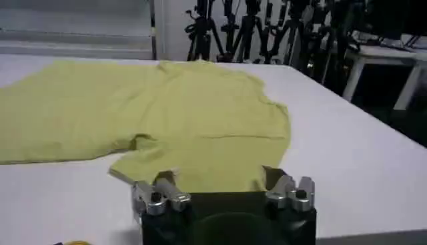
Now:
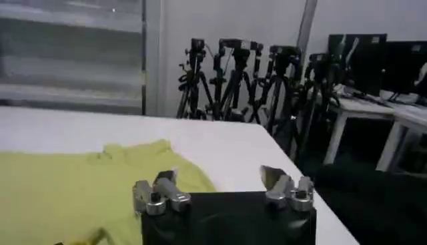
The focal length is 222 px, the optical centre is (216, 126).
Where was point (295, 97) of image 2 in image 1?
[312, 43]
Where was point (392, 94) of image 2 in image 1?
[409, 39]
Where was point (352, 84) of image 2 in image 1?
[370, 29]
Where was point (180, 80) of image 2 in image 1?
[186, 30]
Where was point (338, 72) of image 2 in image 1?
[360, 13]
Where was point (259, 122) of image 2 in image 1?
hidden
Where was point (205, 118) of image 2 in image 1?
hidden
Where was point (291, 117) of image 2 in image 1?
[308, 65]
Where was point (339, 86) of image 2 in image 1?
[355, 33]
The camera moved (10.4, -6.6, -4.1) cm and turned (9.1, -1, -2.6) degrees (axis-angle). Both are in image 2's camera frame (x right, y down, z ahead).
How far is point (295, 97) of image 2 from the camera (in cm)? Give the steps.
Match in image 1: (312, 43)
Lens distortion: small
Corrected for the turn = (312, 43) rotated by (-9.1, 1, 2.6) degrees = (315, 85)
Parallax in x = 315 - 295 = 20 px
Pixels from centre = 315 - 216 = 99 px
Depth = (focal length * move right - pixels from centre * move ahead) / parallax = (222 * 10.4 - 99 * (-4.1)) / 20 = (2308.8 - (-405.9)) / 20 = 2714.7 / 20 = 135.7 cm
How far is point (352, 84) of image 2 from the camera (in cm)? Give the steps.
Match in image 1: (370, 29)
Lens distortion: small
Corrected for the turn = (370, 29) rotated by (-9.1, 1, 2.6) degrees = (371, 74)
Parallax in x = 371 - 352 = 19 px
Pixels from centre = 371 - 216 = 155 px
Depth = (focal length * move right - pixels from centre * move ahead) / parallax = (222 * 10.4 - 155 * (-4.1)) / 19 = (2308.8 - (-635.5)) / 19 = 2944.3 / 19 = 155.0 cm
